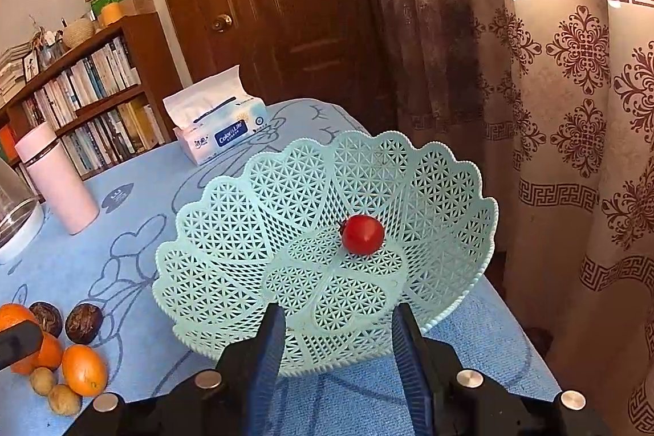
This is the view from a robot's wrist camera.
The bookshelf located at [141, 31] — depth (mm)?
It's about 959 mm away.
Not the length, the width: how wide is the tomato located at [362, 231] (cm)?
Around 2.9 cm across.
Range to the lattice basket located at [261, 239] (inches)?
The camera is 10.7 in from the lattice basket located at [261, 239].
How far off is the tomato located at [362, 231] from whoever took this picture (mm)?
It's 233 mm away.
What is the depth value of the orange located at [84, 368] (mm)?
Its depth is about 182 mm.
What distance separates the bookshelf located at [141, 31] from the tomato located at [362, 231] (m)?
Somewhere around 1.228 m.
